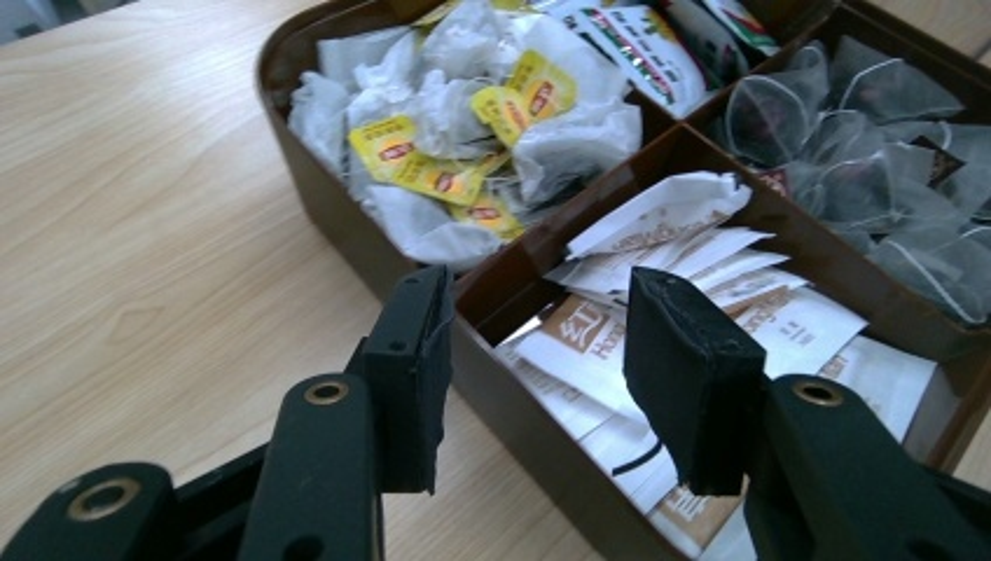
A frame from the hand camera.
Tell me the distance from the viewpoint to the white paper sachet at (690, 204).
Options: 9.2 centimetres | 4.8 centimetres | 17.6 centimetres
17.6 centimetres
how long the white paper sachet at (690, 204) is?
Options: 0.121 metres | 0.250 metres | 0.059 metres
0.059 metres
